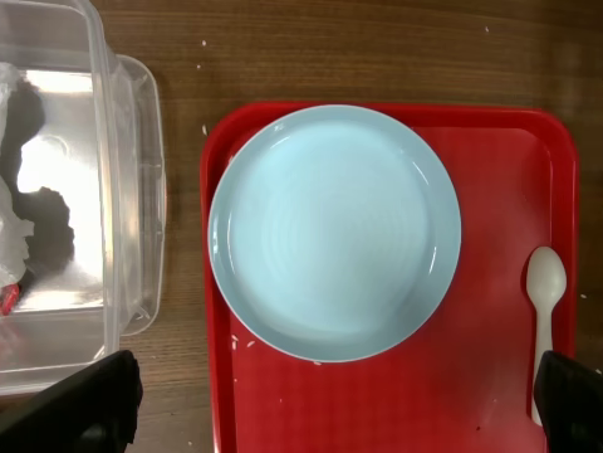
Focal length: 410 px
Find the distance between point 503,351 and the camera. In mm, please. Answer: Looks like 337 millimeters.
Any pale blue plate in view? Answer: Yes.
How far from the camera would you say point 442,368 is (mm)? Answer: About 331 millimeters from the camera.
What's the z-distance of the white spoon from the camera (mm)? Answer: The depth is 330 millimeters.
